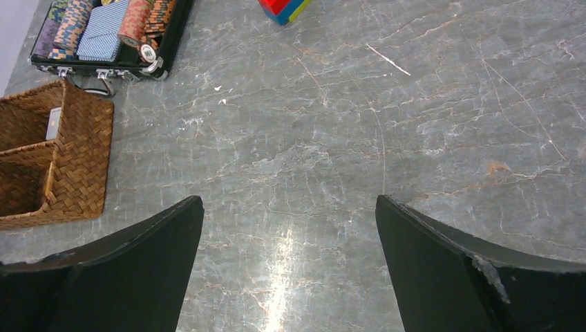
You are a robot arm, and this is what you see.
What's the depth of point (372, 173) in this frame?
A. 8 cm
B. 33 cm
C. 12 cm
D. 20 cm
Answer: B. 33 cm
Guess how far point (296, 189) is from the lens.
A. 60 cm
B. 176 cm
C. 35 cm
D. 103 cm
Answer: C. 35 cm
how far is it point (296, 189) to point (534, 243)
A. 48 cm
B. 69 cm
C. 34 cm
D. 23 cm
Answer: D. 23 cm
